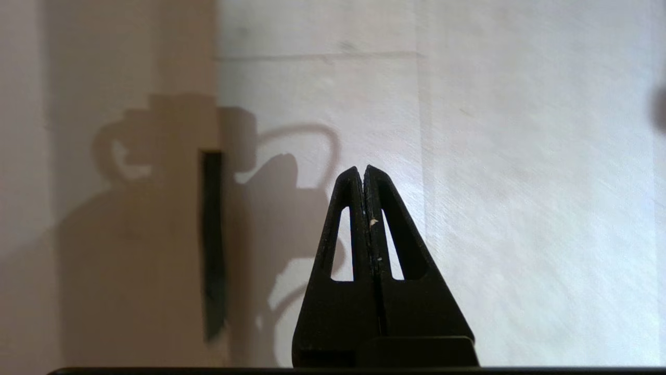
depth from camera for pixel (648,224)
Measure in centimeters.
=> About 30.6cm from the camera.
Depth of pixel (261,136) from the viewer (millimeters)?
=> About 286mm from the camera.
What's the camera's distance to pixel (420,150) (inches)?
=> I'd estimate 11.6in.
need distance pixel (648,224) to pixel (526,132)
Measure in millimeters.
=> Somewhere around 145mm.
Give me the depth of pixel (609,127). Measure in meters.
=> Approximately 0.302m.
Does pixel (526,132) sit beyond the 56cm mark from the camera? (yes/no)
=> No.
